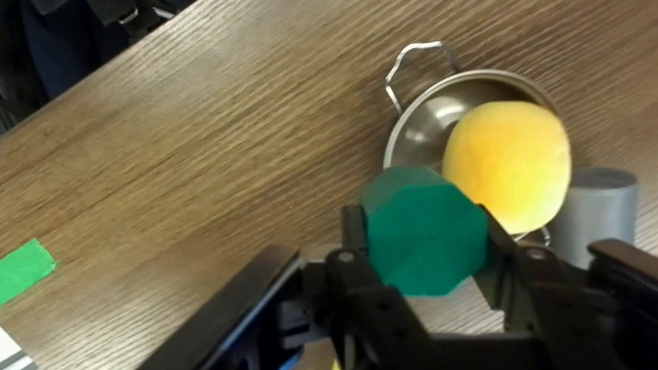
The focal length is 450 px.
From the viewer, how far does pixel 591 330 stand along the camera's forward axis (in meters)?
0.089

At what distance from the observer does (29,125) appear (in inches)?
10.52

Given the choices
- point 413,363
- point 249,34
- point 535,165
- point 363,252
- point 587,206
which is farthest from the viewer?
point 249,34

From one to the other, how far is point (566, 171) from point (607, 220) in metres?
0.044

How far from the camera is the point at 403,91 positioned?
26.4 centimetres

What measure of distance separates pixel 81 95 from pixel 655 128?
13.50 inches

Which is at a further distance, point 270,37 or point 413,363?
point 270,37

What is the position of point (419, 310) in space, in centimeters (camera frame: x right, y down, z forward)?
(6.2, 8.6, 30.7)

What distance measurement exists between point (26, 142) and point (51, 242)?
64mm

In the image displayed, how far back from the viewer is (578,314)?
9.4 centimetres

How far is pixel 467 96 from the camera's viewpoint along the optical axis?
0.255 m

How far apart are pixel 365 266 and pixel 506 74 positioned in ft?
0.548

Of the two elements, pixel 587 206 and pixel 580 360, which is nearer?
pixel 580 360

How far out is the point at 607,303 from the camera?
0.114 metres

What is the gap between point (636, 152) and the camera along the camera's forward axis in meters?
0.278

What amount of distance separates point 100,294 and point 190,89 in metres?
0.150

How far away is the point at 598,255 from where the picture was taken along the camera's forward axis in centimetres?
12.4

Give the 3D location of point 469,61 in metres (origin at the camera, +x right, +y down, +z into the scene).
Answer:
(0.081, -0.072, 0.260)

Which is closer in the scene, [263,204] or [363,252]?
[363,252]

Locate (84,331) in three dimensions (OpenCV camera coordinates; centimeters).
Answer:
(-16.4, 9.9, 30.8)

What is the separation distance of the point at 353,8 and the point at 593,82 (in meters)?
0.148

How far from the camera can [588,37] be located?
25.7 cm

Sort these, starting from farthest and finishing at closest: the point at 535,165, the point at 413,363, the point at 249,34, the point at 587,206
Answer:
the point at 249,34 > the point at 587,206 > the point at 535,165 > the point at 413,363
